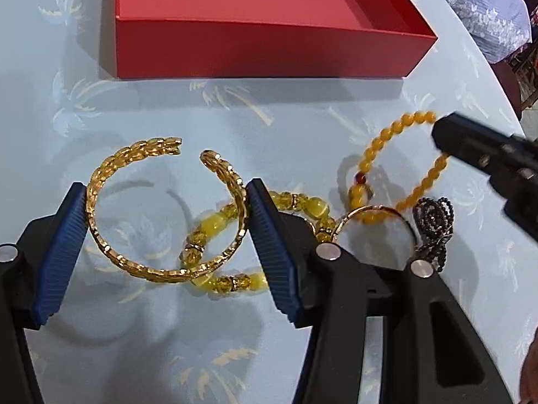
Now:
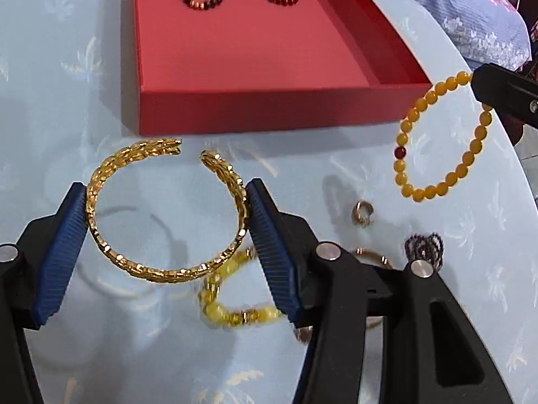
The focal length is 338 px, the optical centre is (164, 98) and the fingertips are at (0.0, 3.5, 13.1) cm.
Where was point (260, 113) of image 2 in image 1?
[251, 54]
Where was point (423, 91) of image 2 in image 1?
[427, 44]
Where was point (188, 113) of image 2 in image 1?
[172, 54]
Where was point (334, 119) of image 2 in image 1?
[332, 69]
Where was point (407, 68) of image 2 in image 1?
[409, 21]
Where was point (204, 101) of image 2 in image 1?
[190, 42]
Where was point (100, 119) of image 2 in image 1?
[76, 61]
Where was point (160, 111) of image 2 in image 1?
[141, 50]
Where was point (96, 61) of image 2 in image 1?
[76, 5]
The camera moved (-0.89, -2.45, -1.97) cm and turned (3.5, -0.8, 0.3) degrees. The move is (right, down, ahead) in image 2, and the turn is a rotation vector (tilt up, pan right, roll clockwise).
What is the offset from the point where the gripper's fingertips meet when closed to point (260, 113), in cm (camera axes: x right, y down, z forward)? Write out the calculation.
In image 1: (251, 54)
Lens distortion: small
With the camera's turn undone = (251, 54) rotated by (-3.5, 0.8, -0.3) degrees = (255, 74)
Shift in y = 74 - 113 = -39 px
Pixels from centre = 74 - 98 = -24 px
Depth = (focal length * move down - pixels from centre * move ahead) / shift = (338 * (-2.45) - (-24) * (-1.97)) / (-39) = (-828.1 - 47.28) / (-39) = -875.38 / (-39) = 22.4 cm
Right of the camera ~ 6.6 cm
Down from the camera ~ 1.0 cm
From the fingertips = (right, down, depth) - fingertips = (6.6, 1.0, 22.4) - (0.0, 3.5, 13.1) = (6.6, -2.5, 9.3) cm
If I closed now, would that point be between the fingertips? no
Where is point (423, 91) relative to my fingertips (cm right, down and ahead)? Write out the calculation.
In image 1: (427, 44)
Lens distortion: too large to triangulate
Depth ~ 21.7 cm
Right of the camera ~ 21.2 cm
Down from the camera ~ -0.6 cm
From the fingertips = (right, down, depth) - fingertips = (21.2, -0.6, 21.7) - (0.0, 3.5, 13.1) = (21.2, -4.1, 8.6) cm
If I closed now, would that point be between the fingertips? no
